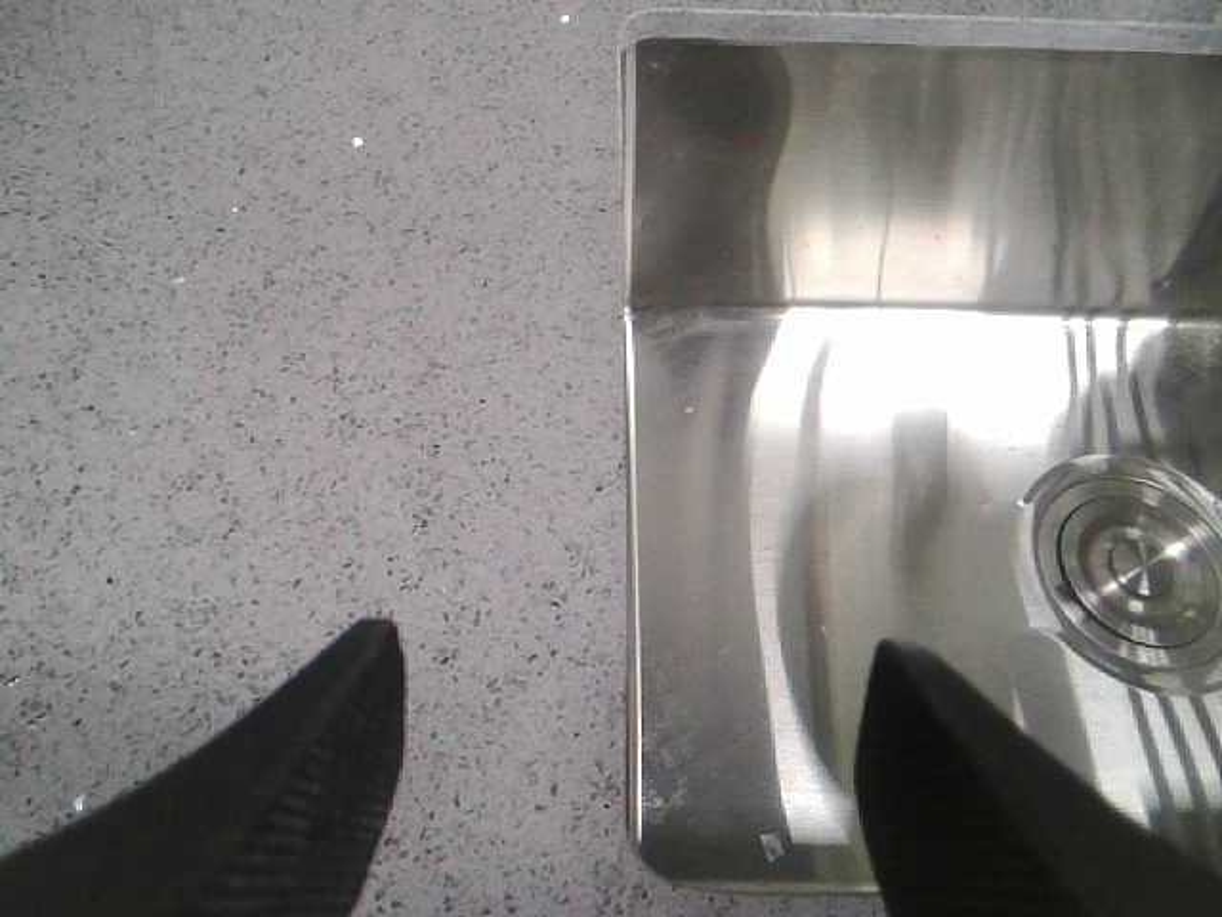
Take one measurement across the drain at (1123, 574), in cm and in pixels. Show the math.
Real size ~ 12.4 cm
Endpoints: (1123, 457), (1123, 675)
Size in the image = 675 - 457 = 218 px
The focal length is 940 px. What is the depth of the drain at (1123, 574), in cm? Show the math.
Distance from the camera = focal length * real size / size in the image = 940 * 12.4 / 218 = 53.5 cm
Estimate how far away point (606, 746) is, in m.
0.253
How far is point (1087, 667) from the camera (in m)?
0.454
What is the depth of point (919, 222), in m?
0.543
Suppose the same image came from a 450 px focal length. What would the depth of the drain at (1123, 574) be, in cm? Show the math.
Distance from the camera = focal length * real size / size in the image = 450 * 12.4 / 218 = 25.6 cm
